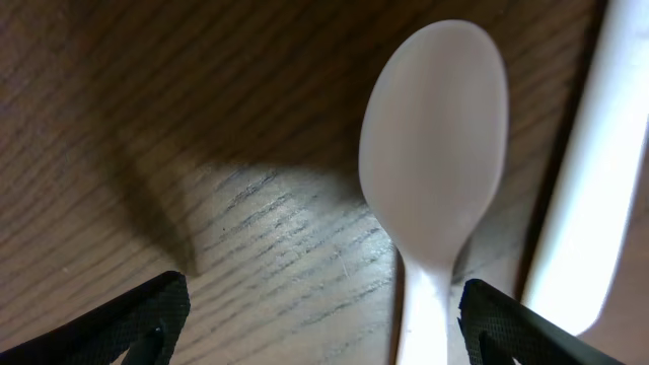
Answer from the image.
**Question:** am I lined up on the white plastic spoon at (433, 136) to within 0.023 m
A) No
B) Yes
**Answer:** A)

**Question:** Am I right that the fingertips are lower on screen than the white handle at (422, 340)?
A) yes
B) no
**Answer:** B)

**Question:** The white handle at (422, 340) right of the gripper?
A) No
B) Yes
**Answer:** B)

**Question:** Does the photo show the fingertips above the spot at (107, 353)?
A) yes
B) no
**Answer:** A)

